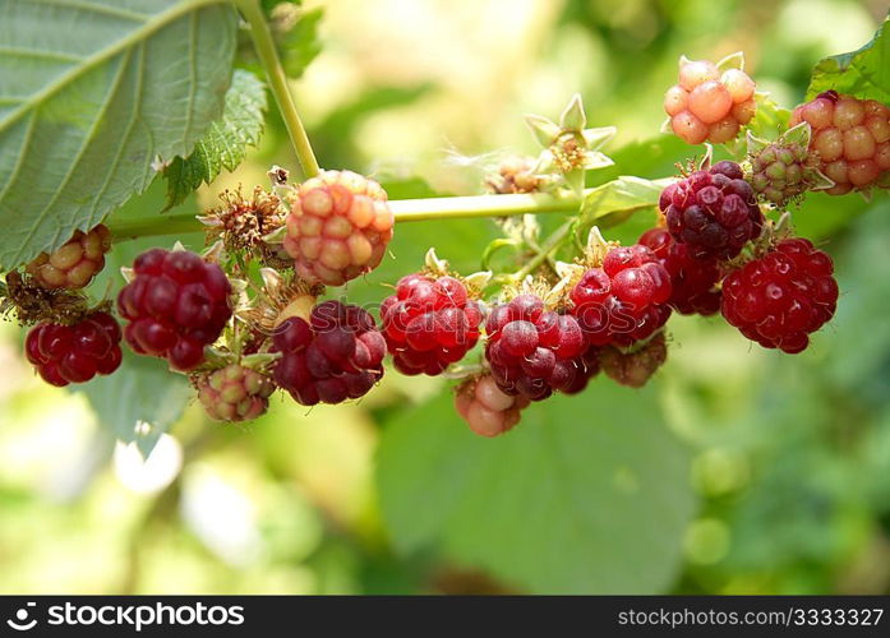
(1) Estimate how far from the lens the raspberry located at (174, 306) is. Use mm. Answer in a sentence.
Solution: Along the camera's viewing axis, the raspberry located at (174, 306) is 177 millimeters out.
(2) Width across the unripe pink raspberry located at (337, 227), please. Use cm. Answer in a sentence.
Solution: Measured across, the unripe pink raspberry located at (337, 227) comes to 1.4 centimeters.
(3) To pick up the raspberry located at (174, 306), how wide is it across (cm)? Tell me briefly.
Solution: The width of the raspberry located at (174, 306) is 1.4 centimeters.
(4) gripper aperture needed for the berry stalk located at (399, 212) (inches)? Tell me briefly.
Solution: The berry stalk located at (399, 212) measures 0.1 inches across.
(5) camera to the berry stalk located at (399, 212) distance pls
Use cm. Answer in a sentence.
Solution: The camera sees the berry stalk located at (399, 212) at a depth of 18.8 centimeters.
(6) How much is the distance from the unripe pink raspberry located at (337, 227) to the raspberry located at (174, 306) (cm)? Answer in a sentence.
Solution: In the real scene, the unripe pink raspberry located at (337, 227) and the raspberry located at (174, 306) are separated by 2.2 centimeters, point to point.
